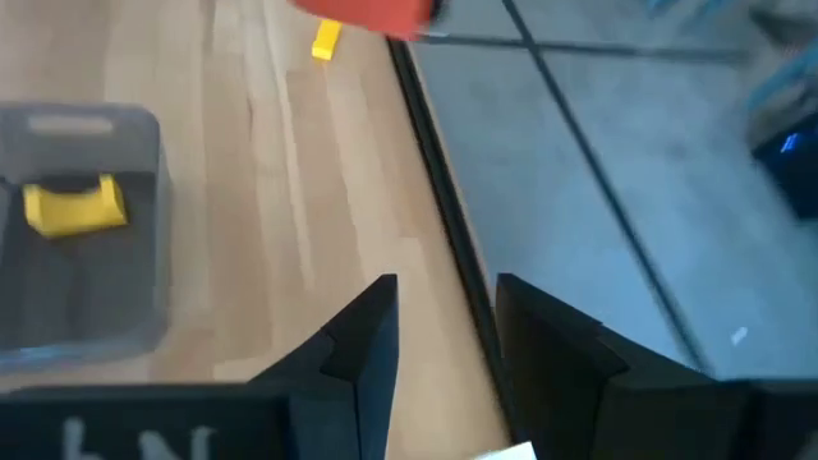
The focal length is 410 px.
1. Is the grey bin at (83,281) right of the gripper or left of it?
Left!
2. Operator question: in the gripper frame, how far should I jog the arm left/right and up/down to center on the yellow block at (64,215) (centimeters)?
Move 30.6 cm to the left and 5.6 cm down.
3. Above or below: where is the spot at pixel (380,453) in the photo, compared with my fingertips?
In the photo, the spot at pixel (380,453) is below the fingertips.
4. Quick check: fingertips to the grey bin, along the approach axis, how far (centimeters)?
It's 21.2 cm.
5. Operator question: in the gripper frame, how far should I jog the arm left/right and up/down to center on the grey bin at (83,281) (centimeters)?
The alignment correction needed for the grey bin at (83,281) in the gripper frame is 28.8 cm to the left and 10.8 cm down.
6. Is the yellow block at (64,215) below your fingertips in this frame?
No.
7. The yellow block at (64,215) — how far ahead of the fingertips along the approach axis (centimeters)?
23.4 cm more.
